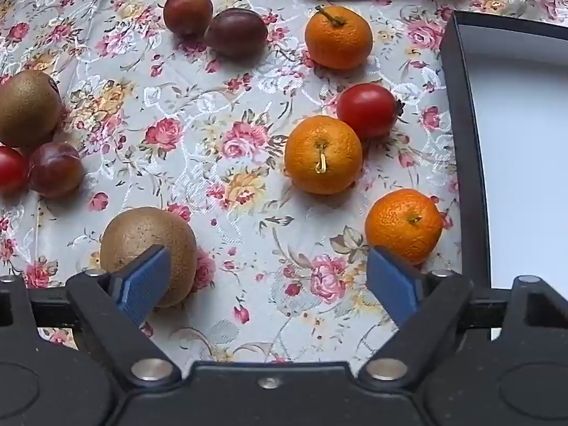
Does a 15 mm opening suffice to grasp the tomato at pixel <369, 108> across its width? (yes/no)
No.
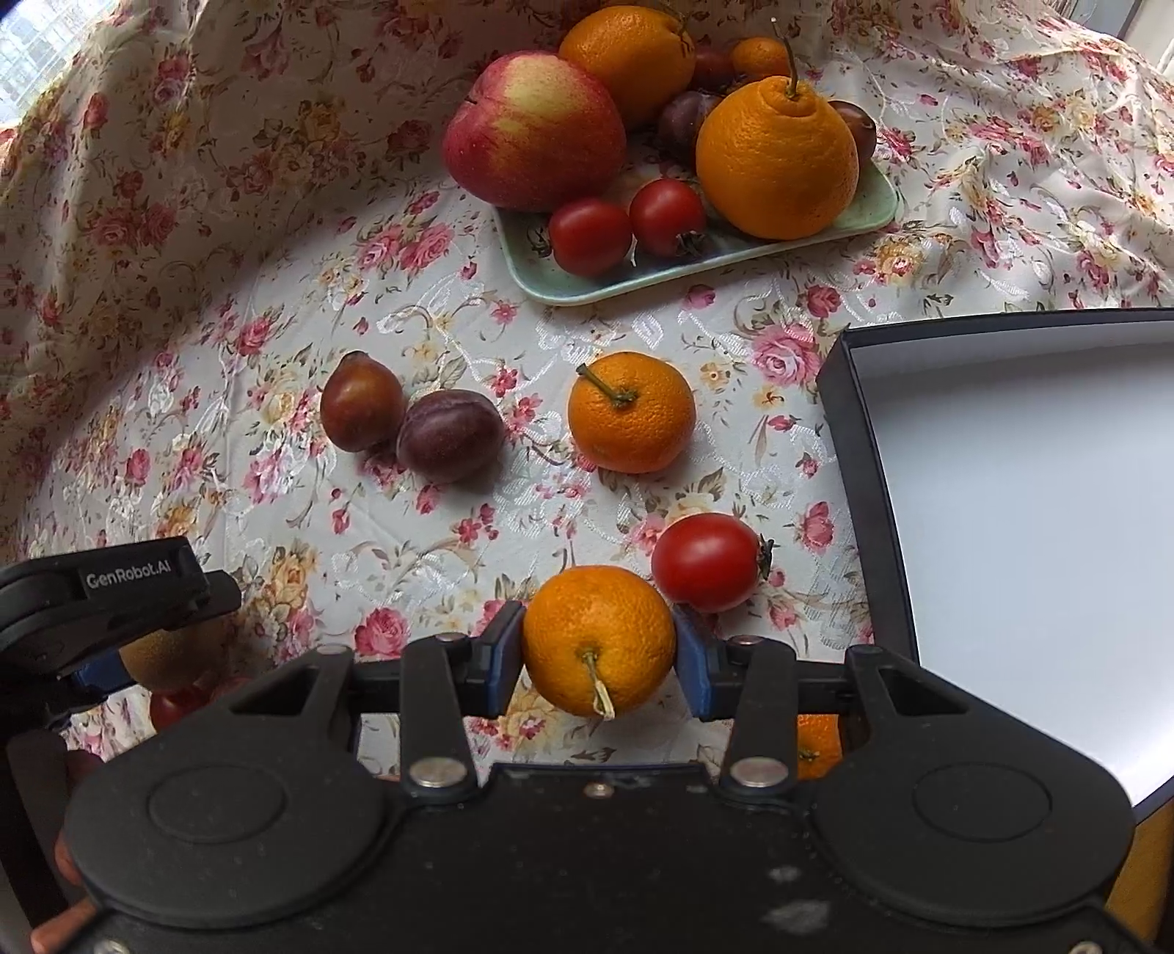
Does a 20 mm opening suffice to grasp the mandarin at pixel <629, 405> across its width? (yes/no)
No.
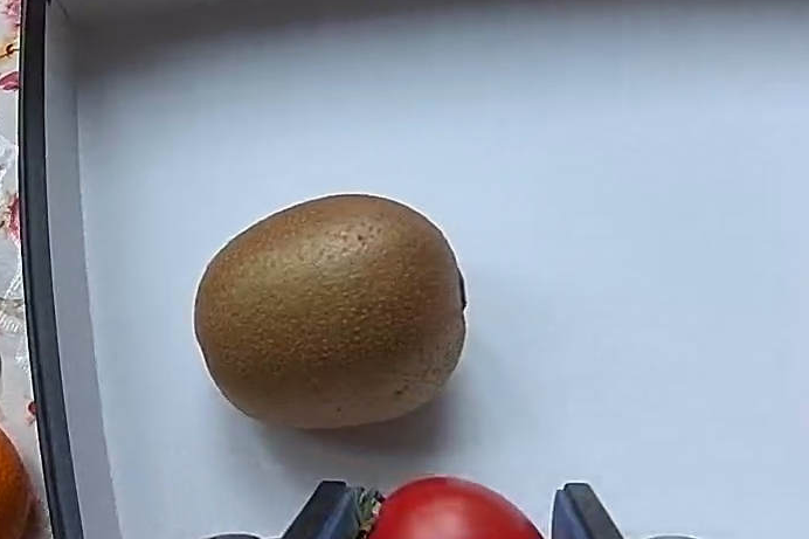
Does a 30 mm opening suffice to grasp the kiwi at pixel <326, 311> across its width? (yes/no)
No.
